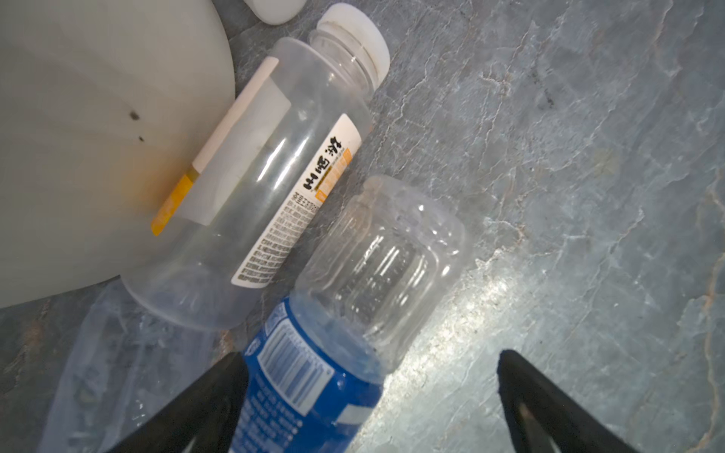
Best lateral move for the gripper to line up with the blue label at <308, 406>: left.
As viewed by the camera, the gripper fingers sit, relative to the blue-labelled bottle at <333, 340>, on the right.
